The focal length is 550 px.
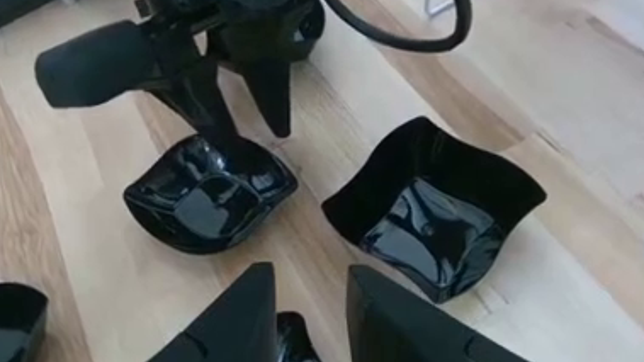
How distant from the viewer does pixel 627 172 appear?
12.92 inches

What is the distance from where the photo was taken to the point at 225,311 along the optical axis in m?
0.081

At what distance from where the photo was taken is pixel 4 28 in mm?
487

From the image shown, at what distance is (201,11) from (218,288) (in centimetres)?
15.4

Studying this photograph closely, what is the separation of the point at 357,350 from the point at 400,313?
0.018 meters

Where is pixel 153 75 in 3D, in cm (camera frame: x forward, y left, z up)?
(25.8, 8.1, 5.1)

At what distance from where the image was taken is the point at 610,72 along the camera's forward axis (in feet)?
1.211

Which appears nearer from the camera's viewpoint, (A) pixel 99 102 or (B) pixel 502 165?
(A) pixel 99 102

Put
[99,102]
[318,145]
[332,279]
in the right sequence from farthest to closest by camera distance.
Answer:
1. [318,145]
2. [332,279]
3. [99,102]

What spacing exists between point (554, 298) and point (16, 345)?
293 millimetres

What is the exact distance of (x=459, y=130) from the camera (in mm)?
359

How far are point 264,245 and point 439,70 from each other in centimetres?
17.1

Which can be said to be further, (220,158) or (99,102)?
(220,158)

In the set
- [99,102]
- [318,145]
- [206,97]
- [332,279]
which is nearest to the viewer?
[99,102]

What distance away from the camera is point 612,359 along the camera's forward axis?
0.901 ft

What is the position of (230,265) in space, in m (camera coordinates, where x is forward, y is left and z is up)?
(0.324, 0.055, -0.051)

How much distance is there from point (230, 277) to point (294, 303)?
0.139 ft

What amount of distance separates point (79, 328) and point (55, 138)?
16.1cm

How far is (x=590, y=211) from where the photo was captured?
0.318 m

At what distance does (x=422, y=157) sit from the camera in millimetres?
326

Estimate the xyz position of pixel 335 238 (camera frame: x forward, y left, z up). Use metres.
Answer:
(0.326, -0.007, -0.034)

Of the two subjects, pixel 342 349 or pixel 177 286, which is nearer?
pixel 342 349

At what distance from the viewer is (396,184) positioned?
32.8 centimetres
